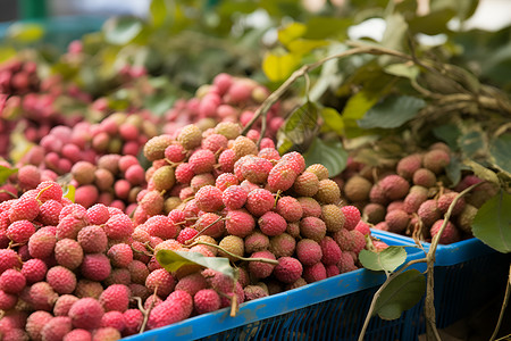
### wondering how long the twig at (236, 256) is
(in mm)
~96 millimetres

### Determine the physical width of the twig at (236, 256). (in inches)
~0.1 inches

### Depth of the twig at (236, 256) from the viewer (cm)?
~93.4 centimetres

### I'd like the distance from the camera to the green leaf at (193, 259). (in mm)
~911 millimetres

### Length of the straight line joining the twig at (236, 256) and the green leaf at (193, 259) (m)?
~0.052 metres

